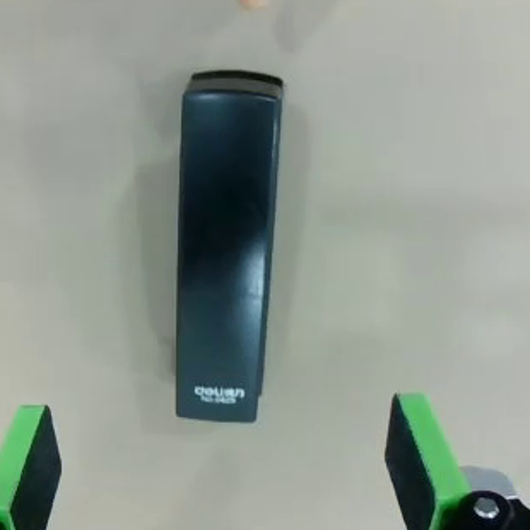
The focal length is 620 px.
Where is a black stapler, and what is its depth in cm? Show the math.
Location: (226, 267)
Edge pixels: (179, 244), (273, 249)
Apparent size = sqrt((273 - 179)^2 + (249 - 244)^2) = 94 px
Actual size ≈ 2.8 cm
Depth = focal length * actual size / apparent size = 620 * 2.8 / 94 = 18.5 cm
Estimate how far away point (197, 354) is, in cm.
19.4
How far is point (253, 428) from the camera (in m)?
0.244
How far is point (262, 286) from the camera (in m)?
0.184
